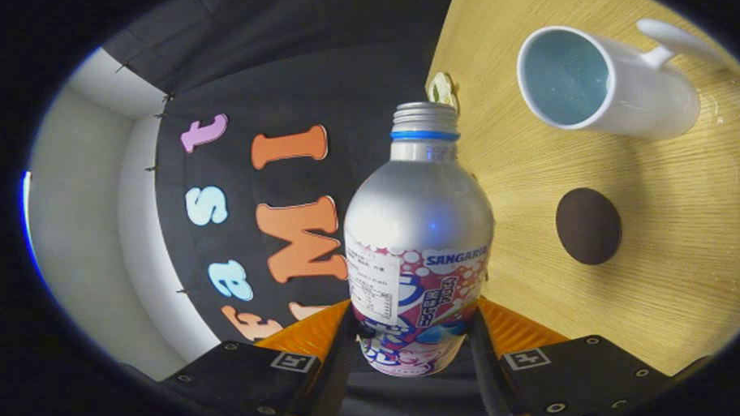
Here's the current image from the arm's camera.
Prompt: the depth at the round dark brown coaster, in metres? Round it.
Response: 0.16 meters

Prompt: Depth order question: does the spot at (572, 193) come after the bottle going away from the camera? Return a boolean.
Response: true

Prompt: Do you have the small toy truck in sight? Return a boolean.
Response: false

